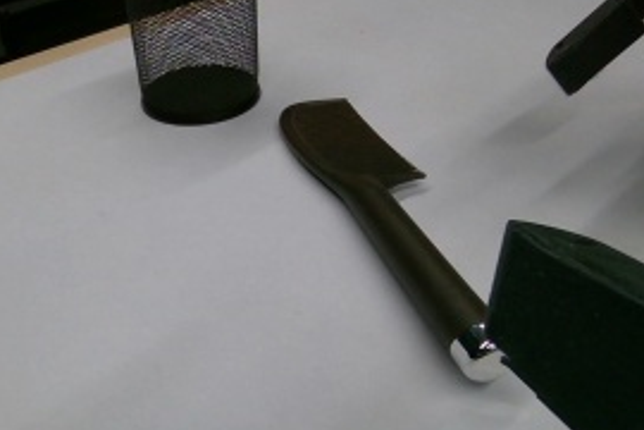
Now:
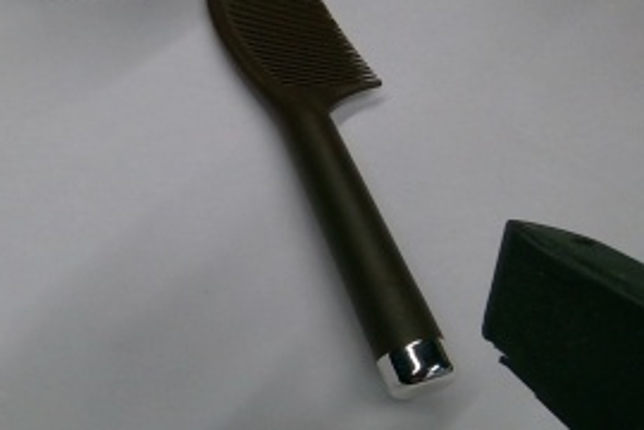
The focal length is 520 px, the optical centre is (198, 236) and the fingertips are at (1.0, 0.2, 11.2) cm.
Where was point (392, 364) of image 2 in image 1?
[461, 344]
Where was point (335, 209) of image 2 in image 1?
[399, 244]
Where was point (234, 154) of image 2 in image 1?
[310, 223]
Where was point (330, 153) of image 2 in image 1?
[390, 210]
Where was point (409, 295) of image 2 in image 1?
[467, 294]
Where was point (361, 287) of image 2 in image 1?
[427, 293]
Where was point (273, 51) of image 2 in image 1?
[336, 153]
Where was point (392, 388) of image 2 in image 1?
[464, 366]
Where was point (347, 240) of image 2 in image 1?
[412, 263]
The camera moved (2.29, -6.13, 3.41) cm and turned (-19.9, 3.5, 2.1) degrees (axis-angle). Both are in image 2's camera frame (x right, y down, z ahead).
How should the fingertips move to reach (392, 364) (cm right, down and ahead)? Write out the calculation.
In image 1: (461, 344)
Lens distortion: small
Corrected for the turn = (461, 344) rotated by (19.9, -3.5, -2.1) degrees = (421, 152)
Disparity in y = 152 - 364 = -212 px
Pixels from centre = 152 - 236 = -84 px
Depth = (focal length * move down - pixels from centre * move ahead) / disparity = (520 * (-6.13) - (-84) * 3.41) / (-212) = (-3187.6 - (-286.44)) / (-212) = -2901.16 / (-212) = 13.7 cm
Right of the camera = (x - centre x) * depth / focal length = (392 - 198) * 13.7 / 520 = 5.1 cm
Down from the camera = (y - centre y) * depth / focal length = (364 - 236) * 13.7 / 520 = 3.4 cm
From the fingertips = (right, down, depth) - fingertips = (5.1, 3.4, 13.7) - (1.0, 0.2, 11.2) = (4.1, 3.2, 2.5) cm
Is that point where the fingertips would close? no
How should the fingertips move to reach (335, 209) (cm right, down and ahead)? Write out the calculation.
In image 1: (399, 244)
Lens distortion: small
Corrected for the turn = (399, 244) rotated by (19.9, -3.5, -2.1) degrees = (370, 51)
Disparity in y = 51 - 209 = -158 px
Pixels from centre = 51 - 236 = -185 px
Depth = (focal length * move down - pixels from centre * move ahead) / disparity = (520 * (-6.13) - (-185) * 3.41) / (-158) = (-3187.6 - (-630.85)) / (-158) = -2556.75 / (-158) = 16.2 cm
Right of the camera = (x - centre x) * depth / focal length = (335 - 198) * 16.2 / 520 = 4.3 cm
Down from the camera = (y - centre y) * depth / focal length = (209 - 236) * 16.2 / 520 = -0.8 cm
From the fingertips = (right, down, depth) - fingertips = (4.3, -0.8, 16.2) - (1.0, 0.2, 11.2) = (3.3, -1.0, 5.0) cm
Is that point where the fingertips would close? no
